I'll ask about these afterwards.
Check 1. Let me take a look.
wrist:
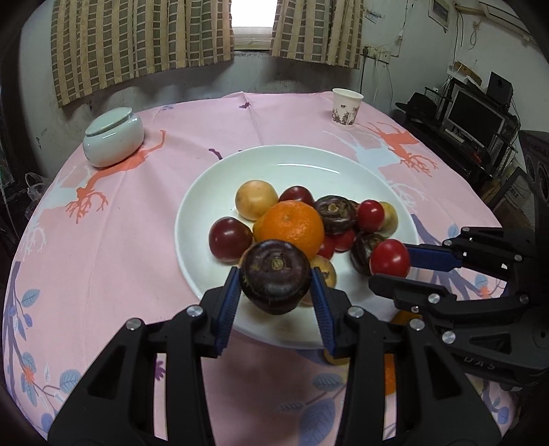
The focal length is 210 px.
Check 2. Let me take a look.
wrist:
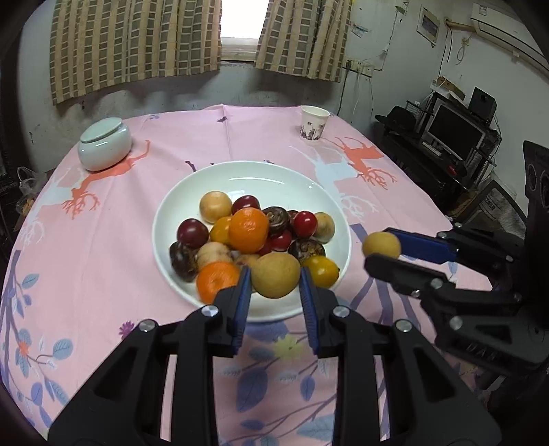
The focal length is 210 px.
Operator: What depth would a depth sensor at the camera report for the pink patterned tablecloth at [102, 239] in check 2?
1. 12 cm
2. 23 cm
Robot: 2. 23 cm
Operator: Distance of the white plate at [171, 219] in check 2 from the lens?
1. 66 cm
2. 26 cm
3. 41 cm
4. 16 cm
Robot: 2. 26 cm
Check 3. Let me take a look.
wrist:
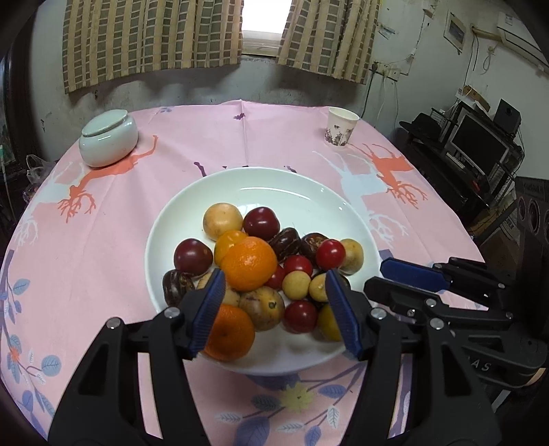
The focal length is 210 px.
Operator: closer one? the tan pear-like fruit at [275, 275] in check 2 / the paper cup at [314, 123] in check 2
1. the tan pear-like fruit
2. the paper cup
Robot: 1. the tan pear-like fruit
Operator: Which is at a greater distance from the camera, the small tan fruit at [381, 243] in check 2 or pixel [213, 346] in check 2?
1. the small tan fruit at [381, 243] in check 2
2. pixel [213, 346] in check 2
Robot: 1. the small tan fruit at [381, 243] in check 2
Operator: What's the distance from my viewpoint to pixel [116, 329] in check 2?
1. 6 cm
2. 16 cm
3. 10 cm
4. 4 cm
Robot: 2. 16 cm
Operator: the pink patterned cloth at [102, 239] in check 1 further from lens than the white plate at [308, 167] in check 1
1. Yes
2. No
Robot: 2. No
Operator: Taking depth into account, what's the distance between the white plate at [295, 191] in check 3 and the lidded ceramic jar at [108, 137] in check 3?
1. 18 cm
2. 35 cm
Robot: 2. 35 cm
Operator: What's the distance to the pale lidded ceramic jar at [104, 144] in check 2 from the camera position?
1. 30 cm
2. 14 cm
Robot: 1. 30 cm
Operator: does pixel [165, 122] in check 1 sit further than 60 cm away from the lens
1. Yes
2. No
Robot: 2. No
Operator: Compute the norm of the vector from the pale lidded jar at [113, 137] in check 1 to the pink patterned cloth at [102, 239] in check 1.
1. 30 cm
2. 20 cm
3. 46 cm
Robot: 2. 20 cm
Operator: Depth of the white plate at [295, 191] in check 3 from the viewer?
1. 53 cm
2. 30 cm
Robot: 2. 30 cm
